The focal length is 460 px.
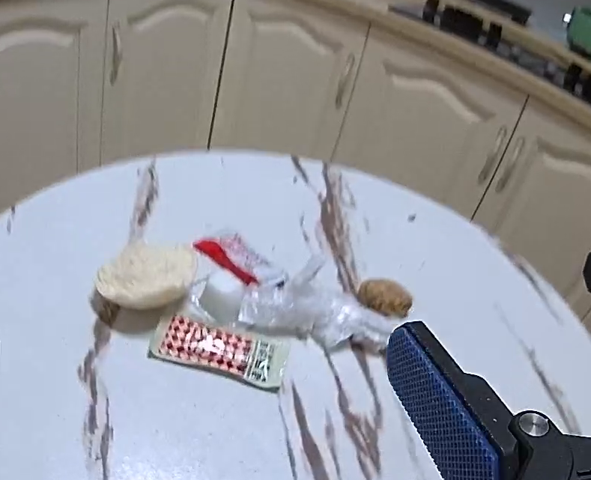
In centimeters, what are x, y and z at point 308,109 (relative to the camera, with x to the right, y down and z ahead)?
(4.3, -36.9, 134.4)

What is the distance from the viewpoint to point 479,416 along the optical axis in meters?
0.09

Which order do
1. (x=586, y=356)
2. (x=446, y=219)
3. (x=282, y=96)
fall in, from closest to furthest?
(x=586, y=356) < (x=446, y=219) < (x=282, y=96)

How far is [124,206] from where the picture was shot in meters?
0.37

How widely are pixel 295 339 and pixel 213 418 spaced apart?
8.0 centimetres

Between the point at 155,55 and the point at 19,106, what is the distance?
415mm

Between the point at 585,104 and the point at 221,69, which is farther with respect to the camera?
the point at 221,69

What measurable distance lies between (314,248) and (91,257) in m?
0.17

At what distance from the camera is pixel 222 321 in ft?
1.00

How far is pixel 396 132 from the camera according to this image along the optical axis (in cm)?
124.4

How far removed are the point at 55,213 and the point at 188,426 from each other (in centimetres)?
20.4

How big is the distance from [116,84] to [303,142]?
56.8 cm

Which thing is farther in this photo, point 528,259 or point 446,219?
point 528,259

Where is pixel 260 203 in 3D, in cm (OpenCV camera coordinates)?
(-3.0, -3.1, 41.1)

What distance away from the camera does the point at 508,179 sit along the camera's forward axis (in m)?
1.14

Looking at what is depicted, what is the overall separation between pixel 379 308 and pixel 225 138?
1294mm

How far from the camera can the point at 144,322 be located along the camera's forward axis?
28.6cm

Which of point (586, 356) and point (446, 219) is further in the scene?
point (446, 219)

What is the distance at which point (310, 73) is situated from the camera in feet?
4.22

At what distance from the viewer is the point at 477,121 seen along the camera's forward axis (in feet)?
3.66

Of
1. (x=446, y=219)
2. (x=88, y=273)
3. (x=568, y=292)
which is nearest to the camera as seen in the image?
(x=88, y=273)

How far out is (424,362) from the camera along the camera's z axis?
108 mm

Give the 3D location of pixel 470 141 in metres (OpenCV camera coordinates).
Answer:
(0.453, -0.236, 1.147)
